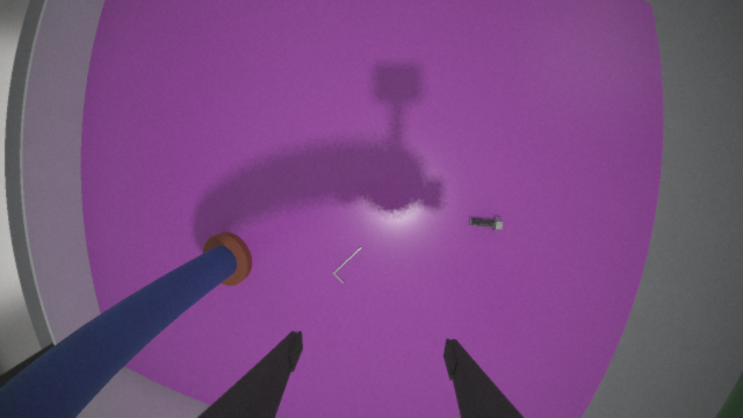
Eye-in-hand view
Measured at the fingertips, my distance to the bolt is 31.4 cm.
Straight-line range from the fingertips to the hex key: 30.2 cm.
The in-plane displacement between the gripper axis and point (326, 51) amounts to 7.8 cm to the left and 25.8 cm up.
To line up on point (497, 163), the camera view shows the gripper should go up.
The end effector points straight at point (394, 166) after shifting 2.0 cm to the right and 8.5 cm up.
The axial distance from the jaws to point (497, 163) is 28.6 cm.
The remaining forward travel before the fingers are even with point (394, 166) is 29.3 cm.
